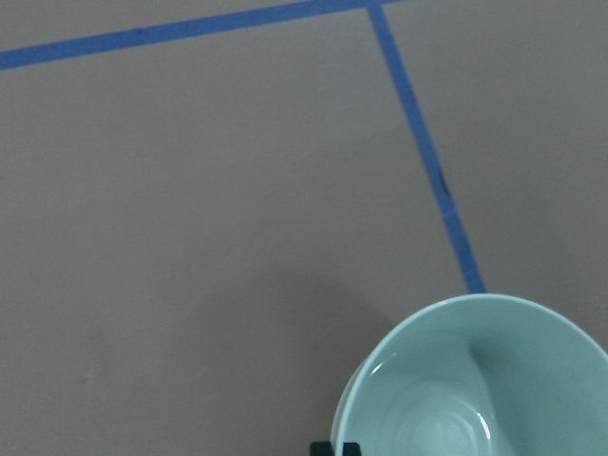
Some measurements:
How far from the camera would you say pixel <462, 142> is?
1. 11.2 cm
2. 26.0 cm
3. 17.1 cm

2. 26.0 cm

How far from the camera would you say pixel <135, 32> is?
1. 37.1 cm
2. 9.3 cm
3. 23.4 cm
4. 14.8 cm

3. 23.4 cm

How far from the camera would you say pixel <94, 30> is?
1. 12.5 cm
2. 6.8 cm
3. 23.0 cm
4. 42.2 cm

3. 23.0 cm

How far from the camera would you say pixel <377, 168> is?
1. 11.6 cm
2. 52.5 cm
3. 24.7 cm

3. 24.7 cm

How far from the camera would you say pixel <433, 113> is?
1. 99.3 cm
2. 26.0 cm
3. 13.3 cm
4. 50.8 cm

2. 26.0 cm

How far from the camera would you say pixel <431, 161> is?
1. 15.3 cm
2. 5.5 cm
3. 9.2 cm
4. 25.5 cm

4. 25.5 cm

